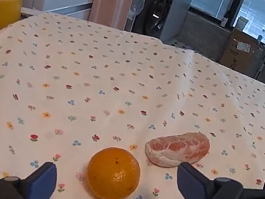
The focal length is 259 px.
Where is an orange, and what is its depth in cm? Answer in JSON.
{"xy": [114, 174], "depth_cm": 17.2}
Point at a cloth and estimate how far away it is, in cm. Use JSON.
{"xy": [86, 82], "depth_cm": 30.2}
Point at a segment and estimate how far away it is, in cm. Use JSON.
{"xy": [177, 148], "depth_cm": 22.2}
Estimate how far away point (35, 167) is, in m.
0.192
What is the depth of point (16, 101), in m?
0.230
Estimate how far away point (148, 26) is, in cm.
178.5
